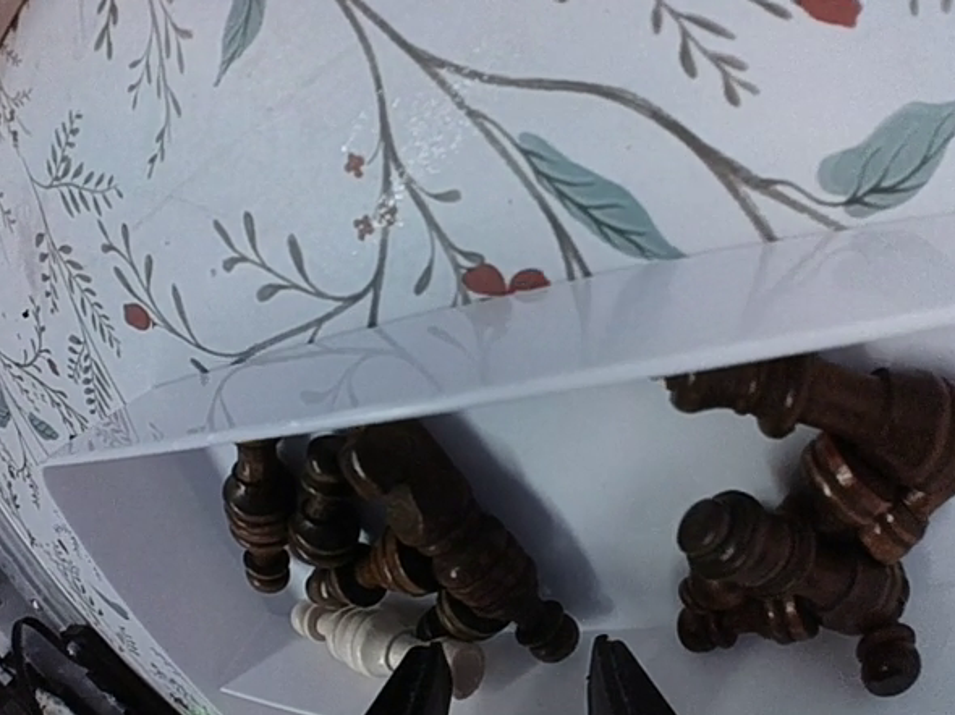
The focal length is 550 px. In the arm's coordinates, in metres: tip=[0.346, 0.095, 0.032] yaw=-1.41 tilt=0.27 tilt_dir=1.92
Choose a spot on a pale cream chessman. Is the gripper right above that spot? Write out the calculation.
Pale cream chessman: pixel (369, 639)
Going straight down, the gripper lands at: (526, 630)
Gap right in the image: about -0.034 m
Gap up in the image: about -0.012 m
Image right, in the arm's axes = (cos(yaw), sin(yaw)) = (cos(-1.41), sin(-1.41)) = (0.160, -0.987)
Image up, in the arm's axes = (-sin(yaw), cos(yaw)) = (0.987, 0.160)
Move = gap right * image right + gap up * image up = -0.034 * (0.160, -0.987) + (-0.012) * (0.987, 0.160) = (-0.017, 0.032) m
Target = tip + move = (0.346, 0.095) + (-0.017, 0.032) = (0.329, 0.127) m
Distance to move = sqrt((-0.017)^2 + 0.032^2) = 0.036 m
Lined up (within 0.02 m)? 0.036 >= 0.02, so no
